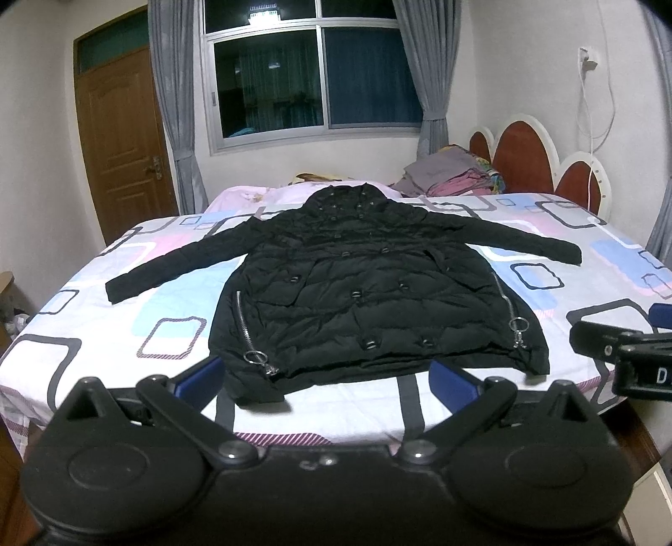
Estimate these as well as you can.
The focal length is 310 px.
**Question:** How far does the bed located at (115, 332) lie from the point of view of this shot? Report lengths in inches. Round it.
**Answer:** 19

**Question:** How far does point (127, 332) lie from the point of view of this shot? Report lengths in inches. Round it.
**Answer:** 19

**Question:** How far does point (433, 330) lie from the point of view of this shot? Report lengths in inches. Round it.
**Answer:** 17

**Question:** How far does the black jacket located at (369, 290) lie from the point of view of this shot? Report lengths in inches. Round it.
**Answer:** 20

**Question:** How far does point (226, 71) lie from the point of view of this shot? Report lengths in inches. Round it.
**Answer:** 71

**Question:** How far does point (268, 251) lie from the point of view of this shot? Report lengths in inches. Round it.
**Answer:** 25

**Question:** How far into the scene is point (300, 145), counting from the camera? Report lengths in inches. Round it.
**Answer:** 83

